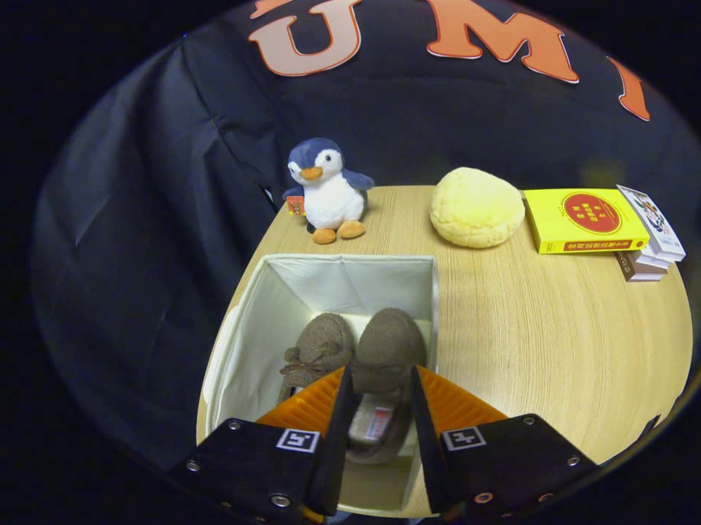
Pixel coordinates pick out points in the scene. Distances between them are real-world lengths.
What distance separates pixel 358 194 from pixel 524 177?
44.2cm

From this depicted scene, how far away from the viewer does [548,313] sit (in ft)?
0.923

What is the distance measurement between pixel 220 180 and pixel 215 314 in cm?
53.7

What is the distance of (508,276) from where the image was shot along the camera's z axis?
1.136 feet

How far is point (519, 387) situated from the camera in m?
0.231

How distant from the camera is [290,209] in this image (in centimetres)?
49.4

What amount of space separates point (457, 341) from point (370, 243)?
0.867 feet

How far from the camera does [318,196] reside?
43.5cm

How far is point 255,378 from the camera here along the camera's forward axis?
0.224 meters

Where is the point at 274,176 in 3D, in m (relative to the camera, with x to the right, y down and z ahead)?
(-0.273, -0.343, 0.772)

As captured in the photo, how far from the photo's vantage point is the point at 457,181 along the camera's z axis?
365mm

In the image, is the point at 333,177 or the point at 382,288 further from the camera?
the point at 333,177

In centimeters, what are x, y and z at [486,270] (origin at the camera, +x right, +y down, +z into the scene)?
(23.0, 1.3, 36.7)

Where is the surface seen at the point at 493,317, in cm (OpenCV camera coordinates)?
(21.4, 9.5, 31.3)

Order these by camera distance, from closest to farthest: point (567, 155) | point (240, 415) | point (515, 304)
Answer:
point (240, 415) < point (515, 304) < point (567, 155)

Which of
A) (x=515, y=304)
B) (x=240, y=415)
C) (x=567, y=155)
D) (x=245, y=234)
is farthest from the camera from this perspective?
(x=245, y=234)

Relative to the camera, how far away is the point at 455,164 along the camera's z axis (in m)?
0.537

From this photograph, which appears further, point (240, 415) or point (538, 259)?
point (538, 259)

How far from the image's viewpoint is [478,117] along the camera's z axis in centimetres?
40.3

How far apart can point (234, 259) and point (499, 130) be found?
3.061 ft

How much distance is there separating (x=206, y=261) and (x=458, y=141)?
89.1 centimetres

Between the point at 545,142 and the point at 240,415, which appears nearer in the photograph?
the point at 240,415
